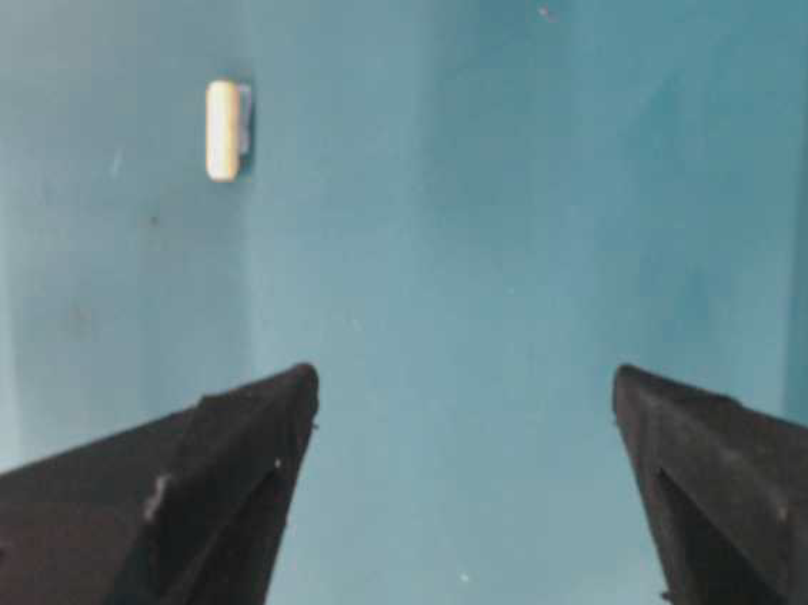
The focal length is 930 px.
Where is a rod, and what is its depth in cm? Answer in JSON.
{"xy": [223, 131], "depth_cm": 23.1}
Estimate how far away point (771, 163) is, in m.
0.241
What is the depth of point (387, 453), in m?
0.248
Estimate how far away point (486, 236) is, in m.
0.244
